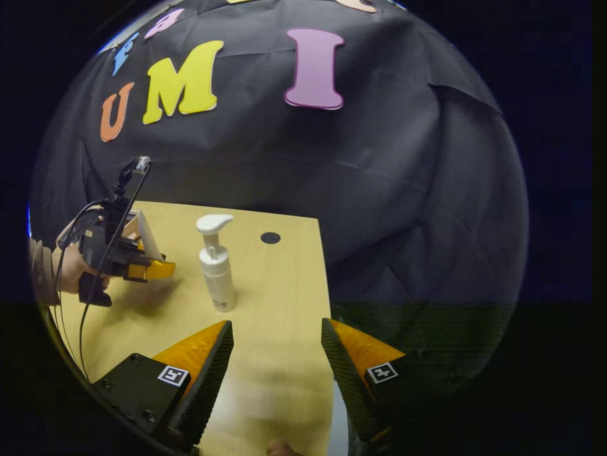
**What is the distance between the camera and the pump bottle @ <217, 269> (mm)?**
Approx. 302 mm

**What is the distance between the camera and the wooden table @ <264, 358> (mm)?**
Approx. 291 mm

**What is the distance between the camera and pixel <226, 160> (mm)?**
Approx. 651 mm

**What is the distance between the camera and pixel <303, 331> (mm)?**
Approx. 353 mm

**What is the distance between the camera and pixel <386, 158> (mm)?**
Approx. 672 mm

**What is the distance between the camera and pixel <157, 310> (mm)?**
Approx. 326 mm

